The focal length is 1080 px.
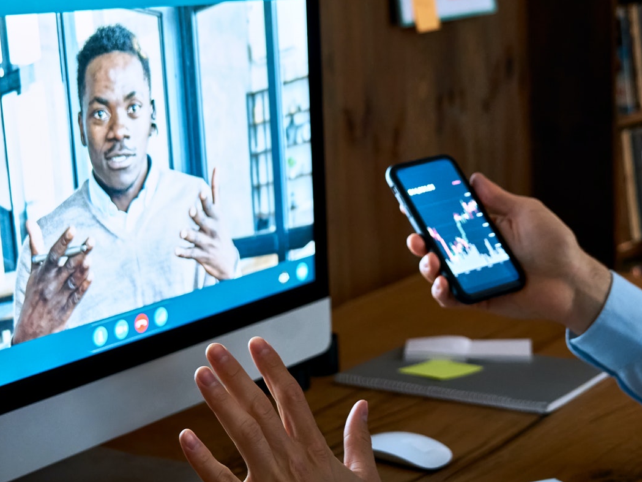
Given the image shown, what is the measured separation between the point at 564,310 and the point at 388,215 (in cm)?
77

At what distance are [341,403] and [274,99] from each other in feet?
1.30

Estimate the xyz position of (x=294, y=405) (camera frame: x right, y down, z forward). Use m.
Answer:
(-0.02, 0.12, 0.82)

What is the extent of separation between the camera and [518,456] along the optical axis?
117 cm

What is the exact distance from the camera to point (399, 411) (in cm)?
132

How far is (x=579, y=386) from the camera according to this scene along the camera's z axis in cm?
135

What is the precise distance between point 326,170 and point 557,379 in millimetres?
612

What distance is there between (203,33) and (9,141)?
260 millimetres

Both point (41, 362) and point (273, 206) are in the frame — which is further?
point (273, 206)

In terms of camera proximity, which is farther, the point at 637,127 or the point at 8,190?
the point at 637,127

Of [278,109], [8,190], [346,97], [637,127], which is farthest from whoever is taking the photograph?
[637,127]

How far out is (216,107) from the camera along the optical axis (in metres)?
1.14

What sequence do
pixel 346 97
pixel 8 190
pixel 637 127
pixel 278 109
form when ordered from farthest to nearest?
1. pixel 637 127
2. pixel 346 97
3. pixel 278 109
4. pixel 8 190

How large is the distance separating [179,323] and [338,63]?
831 mm

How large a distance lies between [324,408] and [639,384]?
1.26ft

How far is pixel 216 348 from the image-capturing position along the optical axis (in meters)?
0.79

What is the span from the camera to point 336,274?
6.18 ft

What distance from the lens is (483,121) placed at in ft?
7.42

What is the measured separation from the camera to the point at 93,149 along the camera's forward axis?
101 centimetres

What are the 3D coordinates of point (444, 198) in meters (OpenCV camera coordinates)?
(0.15, -0.05, 1.31)

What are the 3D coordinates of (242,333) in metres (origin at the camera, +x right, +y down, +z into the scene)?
(-0.09, 0.10, 1.19)

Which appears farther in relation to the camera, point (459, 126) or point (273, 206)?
point (459, 126)

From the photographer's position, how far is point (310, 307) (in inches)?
50.4
